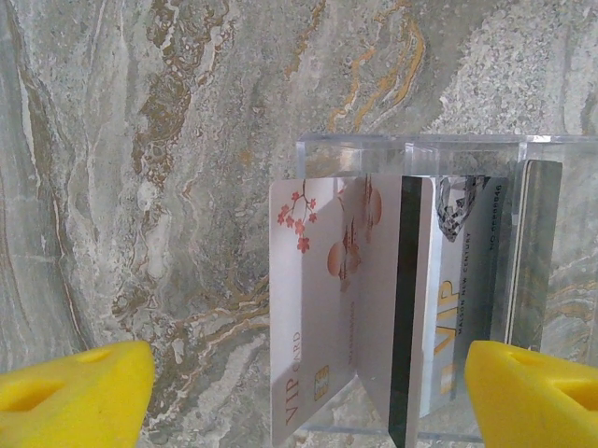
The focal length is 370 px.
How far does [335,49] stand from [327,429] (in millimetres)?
195

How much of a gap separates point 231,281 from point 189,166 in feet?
0.217

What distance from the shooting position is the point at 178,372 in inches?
8.69

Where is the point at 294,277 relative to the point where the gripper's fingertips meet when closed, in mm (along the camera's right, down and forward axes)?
(-4, -18, 21)

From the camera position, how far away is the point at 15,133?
22.7 centimetres

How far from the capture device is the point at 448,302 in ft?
0.427

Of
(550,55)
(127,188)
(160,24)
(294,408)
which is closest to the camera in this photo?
(294,408)

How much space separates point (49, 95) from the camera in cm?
21.5

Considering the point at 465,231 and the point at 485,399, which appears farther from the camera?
the point at 465,231

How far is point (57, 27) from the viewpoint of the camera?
206mm

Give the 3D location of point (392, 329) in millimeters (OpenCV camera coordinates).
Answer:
(29, 34, 118)

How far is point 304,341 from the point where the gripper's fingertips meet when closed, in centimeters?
2.9

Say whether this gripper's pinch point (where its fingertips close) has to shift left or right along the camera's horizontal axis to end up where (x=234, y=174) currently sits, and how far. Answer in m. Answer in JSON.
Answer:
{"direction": "left", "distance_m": 0.037}

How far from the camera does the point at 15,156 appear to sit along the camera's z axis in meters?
0.230

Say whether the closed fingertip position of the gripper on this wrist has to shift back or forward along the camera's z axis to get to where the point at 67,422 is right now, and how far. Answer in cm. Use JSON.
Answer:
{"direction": "back", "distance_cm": 3.0}

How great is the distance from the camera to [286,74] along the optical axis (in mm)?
175

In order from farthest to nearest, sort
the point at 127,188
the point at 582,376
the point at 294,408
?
the point at 127,188 → the point at 294,408 → the point at 582,376

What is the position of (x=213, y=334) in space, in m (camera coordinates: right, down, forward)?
(-0.052, 0.063, 0.209)

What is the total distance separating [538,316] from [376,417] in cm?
9.3

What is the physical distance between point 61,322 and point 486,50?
0.946 feet

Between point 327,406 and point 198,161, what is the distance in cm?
14.9

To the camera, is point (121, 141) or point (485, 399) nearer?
point (485, 399)

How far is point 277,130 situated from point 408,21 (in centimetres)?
7.5

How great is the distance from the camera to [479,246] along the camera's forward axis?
0.440 ft

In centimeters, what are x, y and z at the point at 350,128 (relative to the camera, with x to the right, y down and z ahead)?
(2.2, -4.5, 17.1)

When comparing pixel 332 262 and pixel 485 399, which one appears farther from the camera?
pixel 332 262

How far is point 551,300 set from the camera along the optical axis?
15.7 cm
